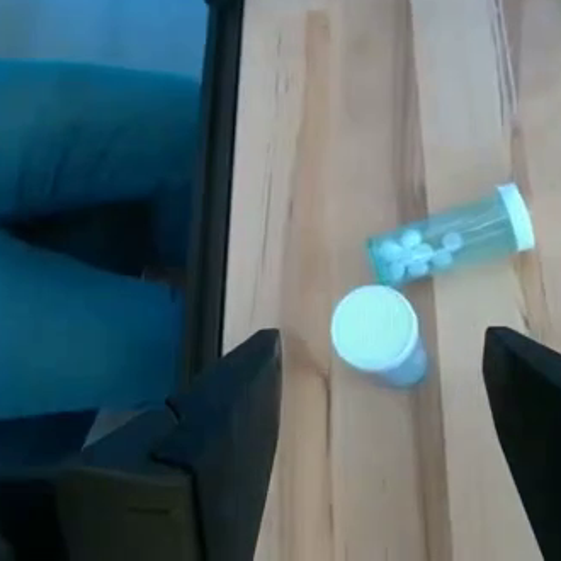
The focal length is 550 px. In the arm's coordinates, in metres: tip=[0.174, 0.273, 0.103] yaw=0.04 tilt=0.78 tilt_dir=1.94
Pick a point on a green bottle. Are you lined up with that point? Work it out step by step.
Green bottle: pixel (451, 238)
Spot straight below the gripper: (457, 405)
Error right in the image ≈ 0.004 m
Error up in the image ≈ 0.064 m
Image right, in the arm's axes = (cos(yaw), sin(yaw)) = (cos(0.04), sin(0.04)) = (0.999, 0.040)
Image up, in the arm's axes = (-sin(yaw), cos(yaw)) = (-0.040, 0.999)
Move = error right · image right + error up · image up = 0.004 · (0.999, 0.040) + 0.064 · (-0.040, 0.999) = (0.001, 0.064) m
New position = tip + move = (0.174, 0.273) + (0.001, 0.064) = (0.175, 0.337) m
Distance to move = √(0.001² + 0.064²) = 0.064 m
Lined up (within 0.02 m)? 0.064 ≥ 0.02, so no
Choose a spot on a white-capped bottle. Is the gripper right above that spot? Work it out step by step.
White-capped bottle: pixel (378, 332)
Spot straight below the gripper: (457, 405)
Error right in the image ≈ -0.015 m
Error up in the image ≈ 0.016 m
Image right, in the arm's axes = (cos(yaw), sin(yaw)) = (cos(0.04), sin(0.04)) = (0.999, 0.040)
Image up, in the arm's axes = (-sin(yaw), cos(yaw)) = (-0.040, 0.999)
Move = error right · image right + error up · image up = -0.015 · (0.999, 0.040) + 0.016 · (-0.040, 0.999) = (-0.016, 0.015) m
New position = tip + move = (0.174, 0.273) + (-0.016, 0.015) = (0.158, 0.288) m
Distance to move = √((-0.016)² + 0.015²) = 0.022 m
Lined up (within 0.02 m)? 0.022 ≥ 0.02, so no
